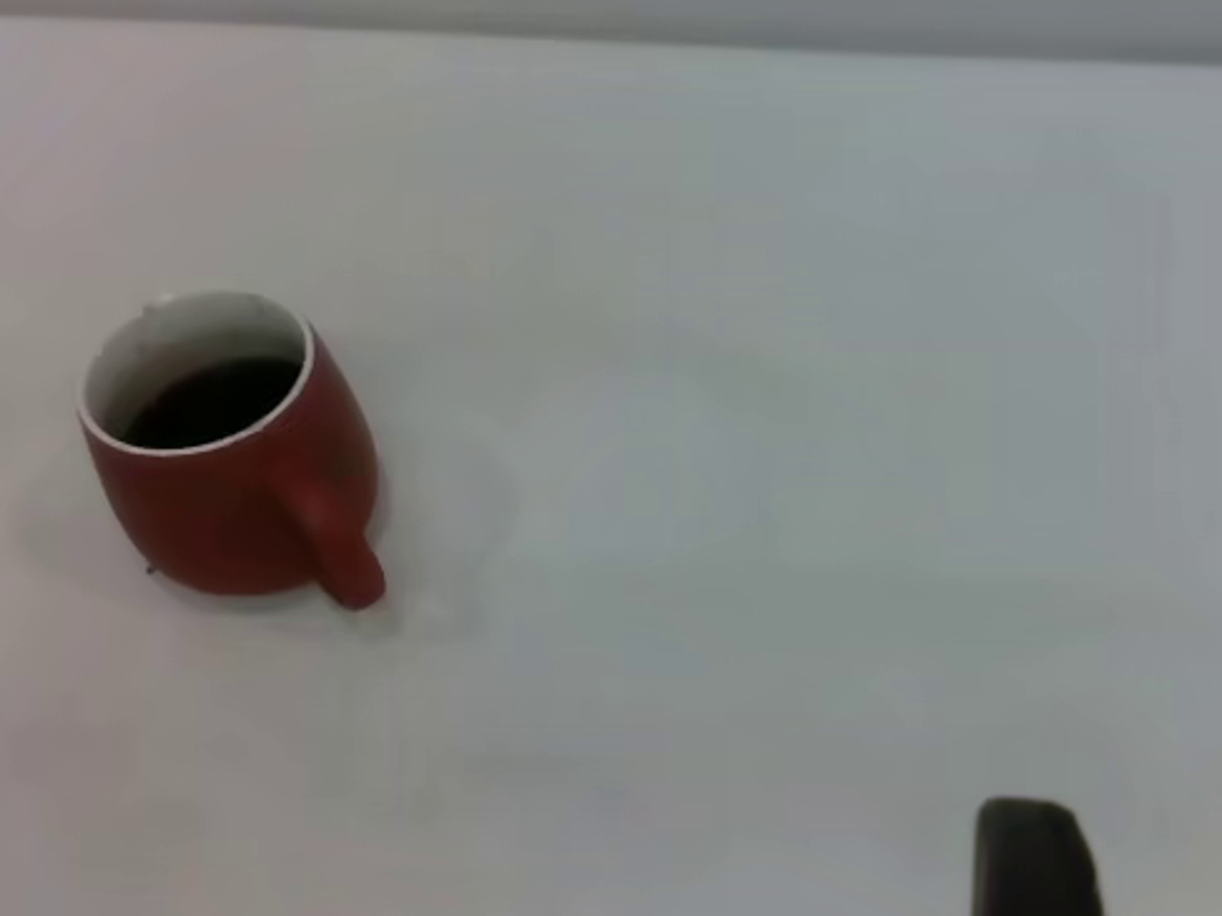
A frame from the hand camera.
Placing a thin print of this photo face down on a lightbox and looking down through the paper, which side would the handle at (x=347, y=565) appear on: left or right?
Right
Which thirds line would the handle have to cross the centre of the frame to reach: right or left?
Right
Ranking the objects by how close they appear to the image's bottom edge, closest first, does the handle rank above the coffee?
Yes
